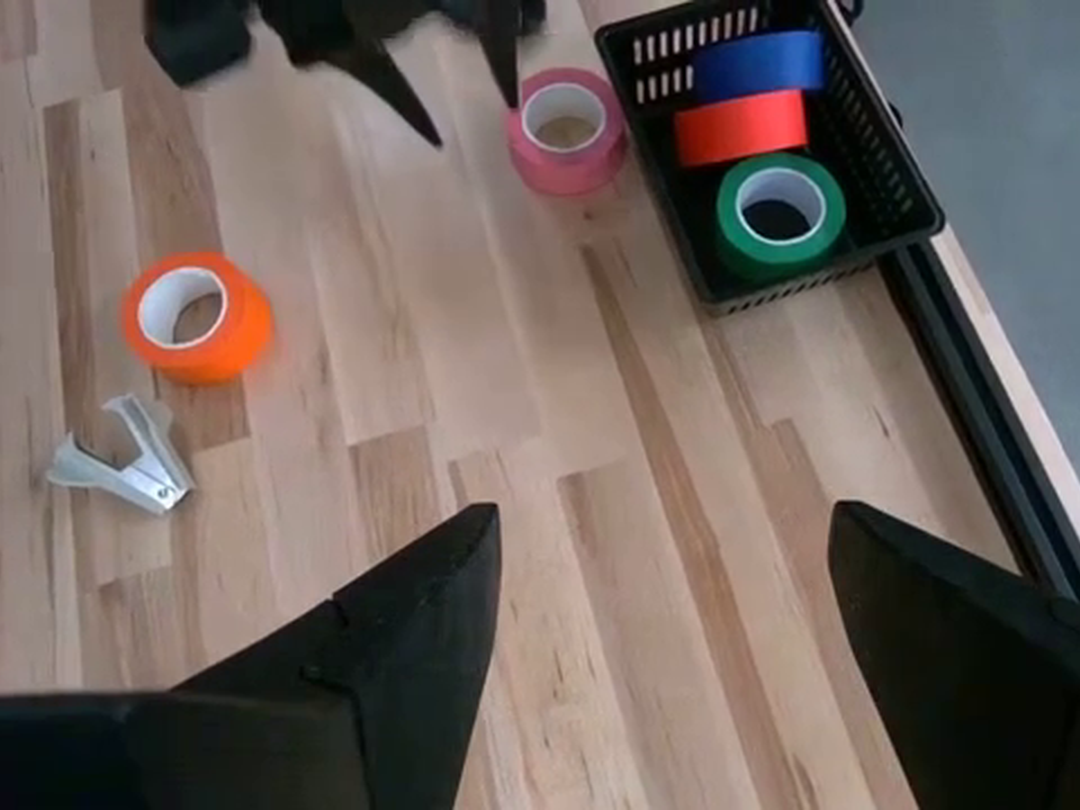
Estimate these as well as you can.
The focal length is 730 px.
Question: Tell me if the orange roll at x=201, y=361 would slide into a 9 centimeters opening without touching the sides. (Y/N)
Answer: Y

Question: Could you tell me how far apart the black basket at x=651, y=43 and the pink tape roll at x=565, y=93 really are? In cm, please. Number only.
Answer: 5.1

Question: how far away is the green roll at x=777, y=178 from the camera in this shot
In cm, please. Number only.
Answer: 35.3

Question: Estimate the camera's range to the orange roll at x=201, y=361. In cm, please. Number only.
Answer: 33.7

